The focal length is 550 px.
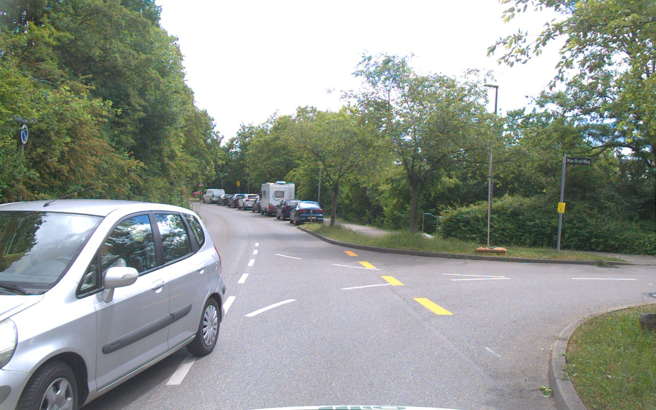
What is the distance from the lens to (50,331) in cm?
333

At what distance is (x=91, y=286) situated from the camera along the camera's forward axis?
12.2 ft

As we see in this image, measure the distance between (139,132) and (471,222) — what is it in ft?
43.7

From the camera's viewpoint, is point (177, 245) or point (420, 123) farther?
point (420, 123)

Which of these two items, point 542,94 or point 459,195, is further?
point 459,195

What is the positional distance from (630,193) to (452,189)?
29.0ft

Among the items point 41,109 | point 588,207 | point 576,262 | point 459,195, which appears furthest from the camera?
point 459,195

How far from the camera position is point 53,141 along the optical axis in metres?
13.1

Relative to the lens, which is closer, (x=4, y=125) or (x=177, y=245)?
(x=177, y=245)

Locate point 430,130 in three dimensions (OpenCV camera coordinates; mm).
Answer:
(2927, -2049, 16638)

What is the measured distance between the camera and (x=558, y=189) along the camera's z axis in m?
21.1

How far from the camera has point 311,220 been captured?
3228 centimetres

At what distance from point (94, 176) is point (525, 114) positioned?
23.3 m

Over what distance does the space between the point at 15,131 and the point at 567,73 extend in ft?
35.1

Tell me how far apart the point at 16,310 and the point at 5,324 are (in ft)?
0.31

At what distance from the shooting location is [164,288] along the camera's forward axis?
450cm

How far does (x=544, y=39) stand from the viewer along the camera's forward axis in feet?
17.2

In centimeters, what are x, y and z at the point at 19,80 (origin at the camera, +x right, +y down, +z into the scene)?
(-627, -231, 1103)

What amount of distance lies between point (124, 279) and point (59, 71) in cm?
1370

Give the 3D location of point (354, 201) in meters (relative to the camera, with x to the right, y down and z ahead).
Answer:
(1.65, 0.01, 43.74)

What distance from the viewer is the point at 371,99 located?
19848 millimetres

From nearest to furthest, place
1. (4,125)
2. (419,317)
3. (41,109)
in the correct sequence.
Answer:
(419,317)
(4,125)
(41,109)

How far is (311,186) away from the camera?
56350 mm
